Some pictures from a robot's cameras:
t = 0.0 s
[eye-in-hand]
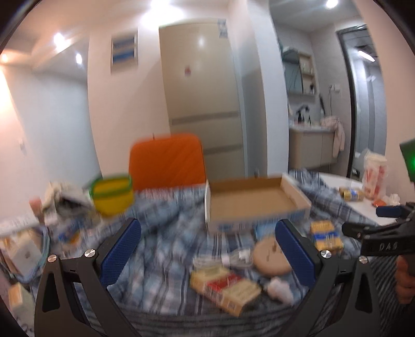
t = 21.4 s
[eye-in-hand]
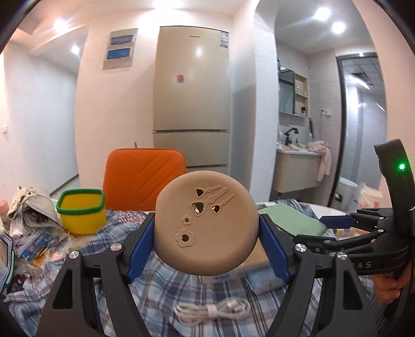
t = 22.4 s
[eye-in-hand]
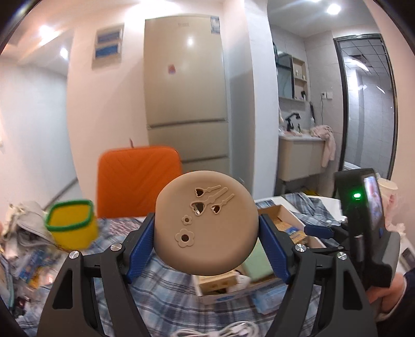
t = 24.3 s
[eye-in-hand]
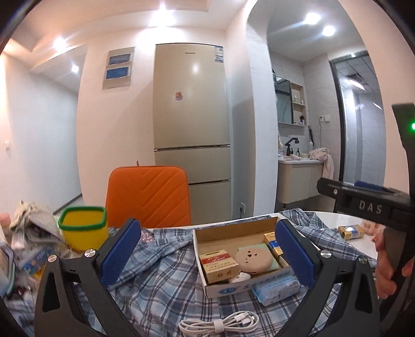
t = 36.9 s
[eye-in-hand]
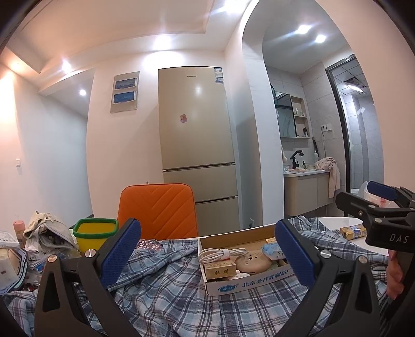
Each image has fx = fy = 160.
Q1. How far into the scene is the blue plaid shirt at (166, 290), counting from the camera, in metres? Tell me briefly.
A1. About 0.23m.

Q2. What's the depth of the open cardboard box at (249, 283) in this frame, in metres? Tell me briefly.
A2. It's 0.23m away.

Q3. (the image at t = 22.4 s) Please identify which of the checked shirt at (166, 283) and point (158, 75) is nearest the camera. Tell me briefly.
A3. The checked shirt at (166, 283), by the look of it.

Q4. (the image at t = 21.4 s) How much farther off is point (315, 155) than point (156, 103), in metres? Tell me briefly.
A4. I'd say 0.53m.

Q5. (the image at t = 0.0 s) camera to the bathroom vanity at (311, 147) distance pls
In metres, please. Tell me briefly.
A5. 1.35m, roughly.

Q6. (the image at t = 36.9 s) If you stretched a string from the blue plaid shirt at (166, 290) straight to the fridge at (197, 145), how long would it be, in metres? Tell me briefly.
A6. approx 0.96m

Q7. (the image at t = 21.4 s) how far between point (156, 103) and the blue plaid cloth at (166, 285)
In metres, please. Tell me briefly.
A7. My estimate is 0.98m.

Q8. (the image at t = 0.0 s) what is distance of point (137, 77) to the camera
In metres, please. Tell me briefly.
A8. About 1.29m.

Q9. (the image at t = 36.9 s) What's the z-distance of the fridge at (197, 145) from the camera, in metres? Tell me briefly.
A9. The depth is 1.10m.

